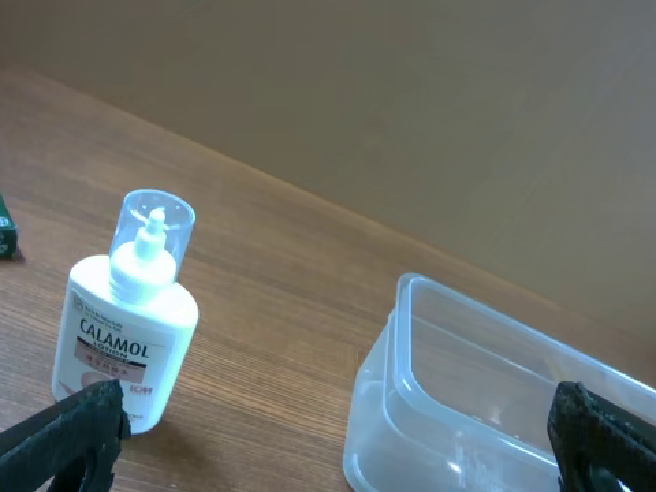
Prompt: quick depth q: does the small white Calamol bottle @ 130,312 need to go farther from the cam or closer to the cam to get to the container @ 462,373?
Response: farther

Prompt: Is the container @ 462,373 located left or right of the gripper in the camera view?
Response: right

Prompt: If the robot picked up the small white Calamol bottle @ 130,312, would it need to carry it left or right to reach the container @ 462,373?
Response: right

